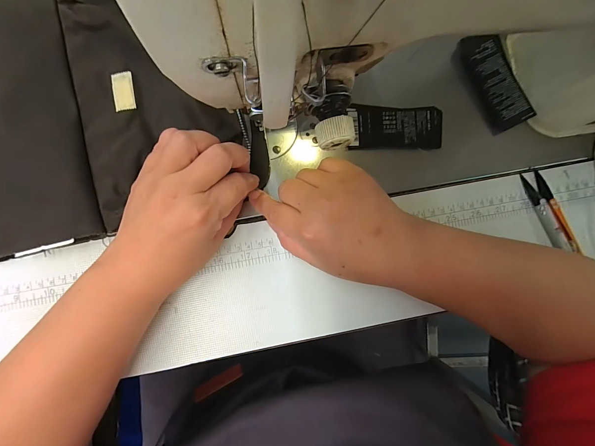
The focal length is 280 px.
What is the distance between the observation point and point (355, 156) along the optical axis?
0.910ft

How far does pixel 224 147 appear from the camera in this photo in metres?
0.207

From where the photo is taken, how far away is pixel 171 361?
0.252 meters

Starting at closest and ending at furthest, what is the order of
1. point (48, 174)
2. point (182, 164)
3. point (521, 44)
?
point (182, 164) → point (48, 174) → point (521, 44)

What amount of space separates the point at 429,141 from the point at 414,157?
0.069 feet

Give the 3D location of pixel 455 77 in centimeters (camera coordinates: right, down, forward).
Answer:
(15.9, -14.7, 29.2)

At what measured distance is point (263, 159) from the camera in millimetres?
269

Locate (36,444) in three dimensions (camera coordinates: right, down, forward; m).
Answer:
(-0.175, 0.149, 0.180)

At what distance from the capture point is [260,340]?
0.856 feet

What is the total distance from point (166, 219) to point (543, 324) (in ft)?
0.974

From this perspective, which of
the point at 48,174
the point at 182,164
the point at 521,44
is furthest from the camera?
the point at 521,44

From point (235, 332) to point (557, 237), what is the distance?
324 millimetres

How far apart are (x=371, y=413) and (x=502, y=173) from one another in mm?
258

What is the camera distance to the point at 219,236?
0.235 meters

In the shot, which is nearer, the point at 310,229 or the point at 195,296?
the point at 310,229

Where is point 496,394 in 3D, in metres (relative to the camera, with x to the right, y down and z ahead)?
(0.369, 0.319, 0.526)

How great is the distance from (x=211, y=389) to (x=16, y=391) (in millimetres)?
232

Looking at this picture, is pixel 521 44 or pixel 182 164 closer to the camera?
pixel 182 164

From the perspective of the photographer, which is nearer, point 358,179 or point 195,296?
point 358,179

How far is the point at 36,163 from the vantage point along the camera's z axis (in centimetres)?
24.2

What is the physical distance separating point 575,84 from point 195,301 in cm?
38.3

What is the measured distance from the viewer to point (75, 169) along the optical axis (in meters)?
0.246

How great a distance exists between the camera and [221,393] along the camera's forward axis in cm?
36.1
